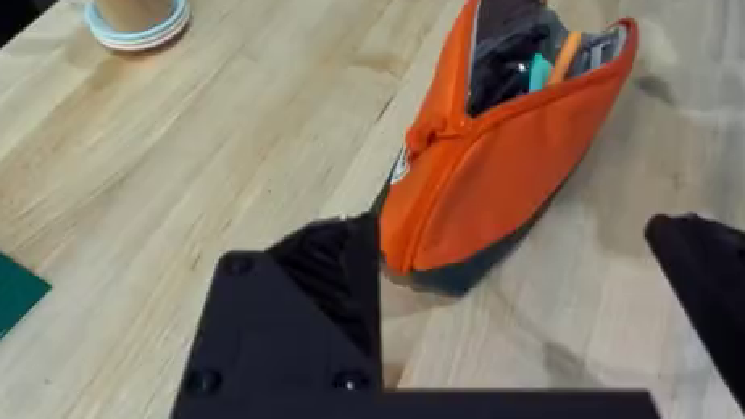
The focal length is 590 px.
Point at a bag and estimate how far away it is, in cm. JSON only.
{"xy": [500, 163], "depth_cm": 32.1}
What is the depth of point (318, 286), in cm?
12.8
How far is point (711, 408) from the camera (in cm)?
31.7
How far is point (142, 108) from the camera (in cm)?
44.3
